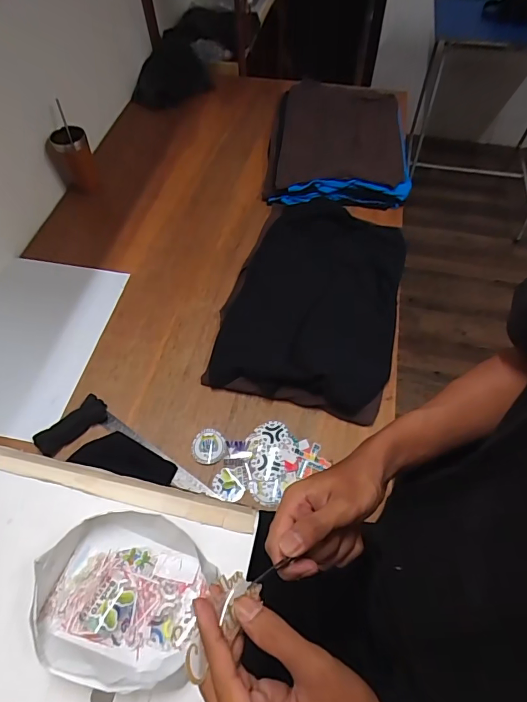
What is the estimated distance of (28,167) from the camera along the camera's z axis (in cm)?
115.1

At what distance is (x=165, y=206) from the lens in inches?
42.48

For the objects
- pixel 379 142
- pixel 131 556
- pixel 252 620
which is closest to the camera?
pixel 252 620

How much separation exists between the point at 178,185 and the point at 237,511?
0.867m

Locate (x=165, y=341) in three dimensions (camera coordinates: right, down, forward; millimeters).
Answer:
(-204, -19, 869)

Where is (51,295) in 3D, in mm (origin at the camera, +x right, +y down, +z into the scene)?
(-498, -131, 984)

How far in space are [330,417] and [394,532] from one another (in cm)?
33.6

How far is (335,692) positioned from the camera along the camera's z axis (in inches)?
9.84

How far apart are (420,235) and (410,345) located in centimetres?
64.5

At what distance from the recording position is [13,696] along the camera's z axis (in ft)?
1.439

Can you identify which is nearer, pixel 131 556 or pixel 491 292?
pixel 131 556

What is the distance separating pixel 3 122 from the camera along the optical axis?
3.386ft

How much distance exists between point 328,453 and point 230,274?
467 millimetres

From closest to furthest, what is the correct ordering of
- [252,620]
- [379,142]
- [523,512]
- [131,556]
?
1. [252,620]
2. [523,512]
3. [131,556]
4. [379,142]

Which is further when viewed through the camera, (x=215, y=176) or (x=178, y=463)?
(x=215, y=176)

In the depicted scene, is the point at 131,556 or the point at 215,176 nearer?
the point at 131,556

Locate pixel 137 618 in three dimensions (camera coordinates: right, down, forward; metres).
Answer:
(-0.140, 0.297, 0.466)

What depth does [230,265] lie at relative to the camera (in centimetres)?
99.9

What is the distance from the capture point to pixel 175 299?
35.74 inches

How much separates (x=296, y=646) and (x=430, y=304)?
6.174ft

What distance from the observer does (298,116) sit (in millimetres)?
1319

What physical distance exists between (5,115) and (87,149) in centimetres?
20.0

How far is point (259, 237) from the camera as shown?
1.031 m
